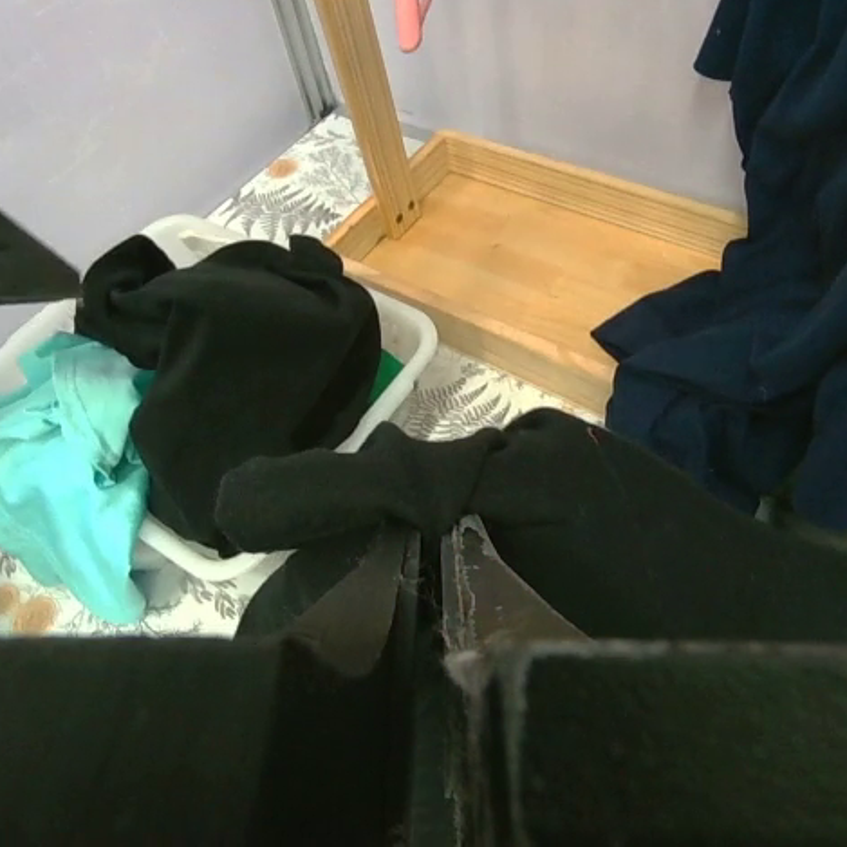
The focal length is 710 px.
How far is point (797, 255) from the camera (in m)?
0.580
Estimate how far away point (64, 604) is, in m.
0.589
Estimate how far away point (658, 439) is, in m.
0.532
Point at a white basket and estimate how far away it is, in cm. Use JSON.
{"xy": [188, 237], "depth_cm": 67.5}
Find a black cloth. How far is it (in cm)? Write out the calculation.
Location: (257, 336)
Edges: (135, 415), (375, 316)
Size in pixels = √((375 - 135)² + (415 - 316)²) = 260 px
Actual size ≈ 16.6 cm
Depth = focal length · actual size / size in pixels = 710 · 16.6 / 260 = 45.3 cm
